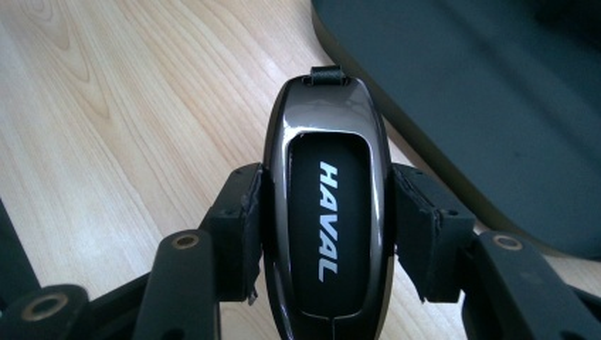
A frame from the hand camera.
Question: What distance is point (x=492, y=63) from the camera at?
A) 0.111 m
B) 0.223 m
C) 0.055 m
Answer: B

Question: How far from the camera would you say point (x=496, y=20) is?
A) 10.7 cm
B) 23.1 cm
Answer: B

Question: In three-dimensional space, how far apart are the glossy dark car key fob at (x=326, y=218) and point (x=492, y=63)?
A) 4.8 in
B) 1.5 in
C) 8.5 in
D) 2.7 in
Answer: C

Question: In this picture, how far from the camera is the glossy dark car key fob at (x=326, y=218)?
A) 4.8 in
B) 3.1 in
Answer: B

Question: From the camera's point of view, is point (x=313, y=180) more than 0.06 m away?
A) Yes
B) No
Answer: A

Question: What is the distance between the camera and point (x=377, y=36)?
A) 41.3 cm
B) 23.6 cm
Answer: B

